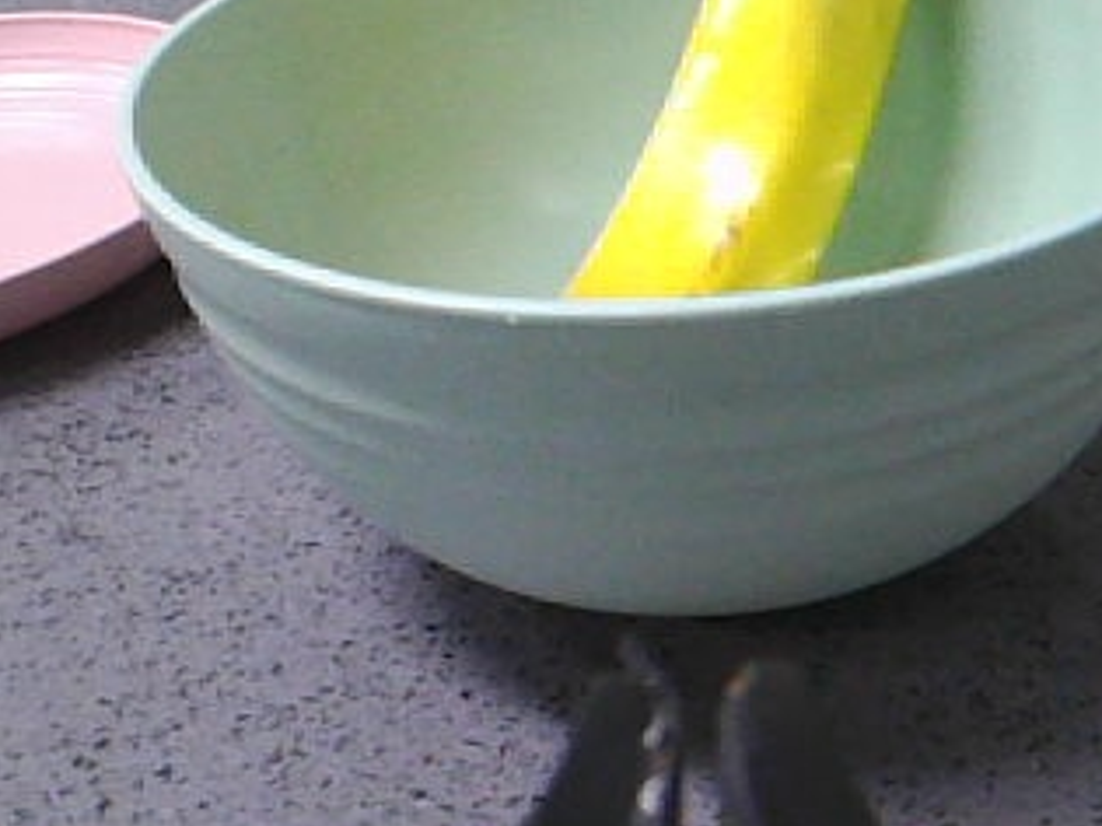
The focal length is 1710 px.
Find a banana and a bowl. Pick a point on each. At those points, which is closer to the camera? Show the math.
Banana: at (729, 204), depth ≈ 33.4 cm
Bowl: at (379, 141), depth ≈ 37.3 cm
Comparison: 33.4 < 37.3
Closer to the camera: banana
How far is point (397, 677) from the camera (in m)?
0.305
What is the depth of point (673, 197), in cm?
33.7
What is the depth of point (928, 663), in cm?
30.0
